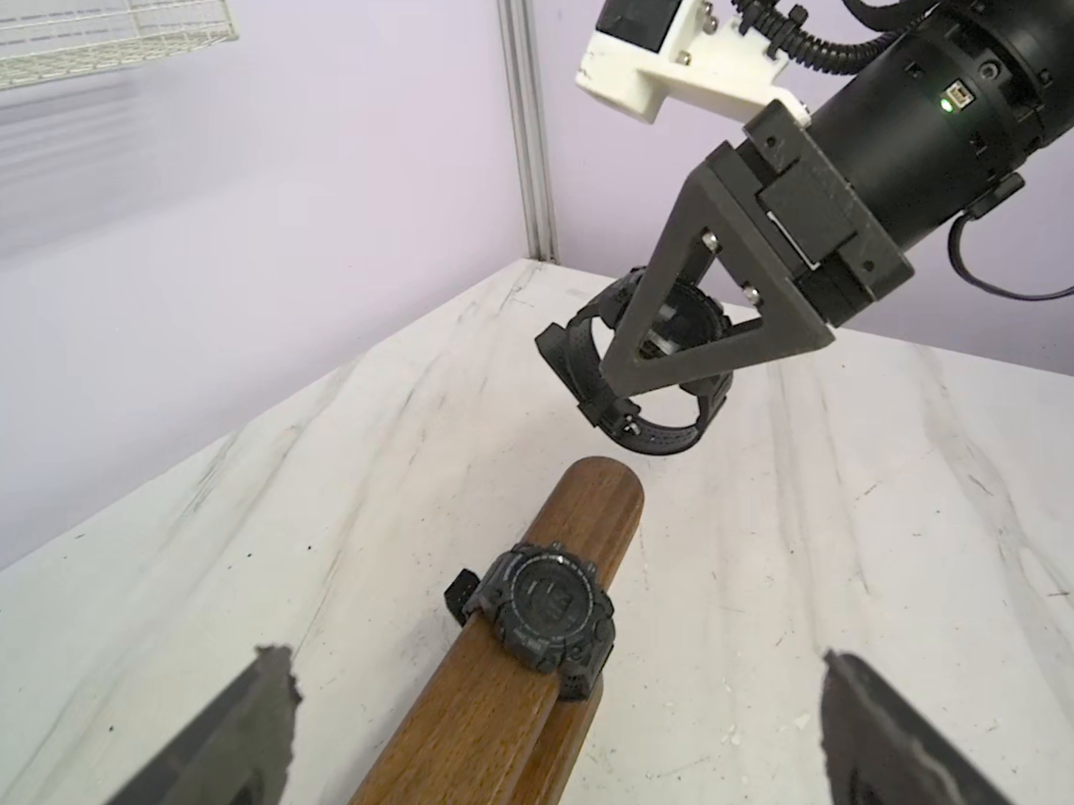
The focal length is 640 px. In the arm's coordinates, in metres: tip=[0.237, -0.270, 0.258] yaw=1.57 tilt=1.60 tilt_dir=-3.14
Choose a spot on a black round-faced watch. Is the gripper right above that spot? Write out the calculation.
Black round-faced watch: at (538, 595)
Spot straight below the gripper: below the image
Offset right in the image ≈ -0.027 m
Offset up in the image ≈ 0.148 m
Image right, in the arm's axes = (cos(yaw), sin(yaw)) = (cos(1.57), sin(1.57)) = (0.001, 1.000)
Image up, in the arm's axes = (-sin(yaw), cos(yaw)) = (-1.000, 0.001)
Move = offset right * image right + offset up * image up = -0.027 * (0.001, 1.000) + 0.148 * (-1.000, 0.001) = (-0.148, -0.027) m
New position = tip + move = (0.237, -0.270) + (-0.148, -0.027) = (0.089, -0.297) m
Length of the move = sqrt((-0.148)^2 + (-0.027)^2) = 0.150 m
Lined up (within 0.02 m)? 0.150 >= 0.02, so no
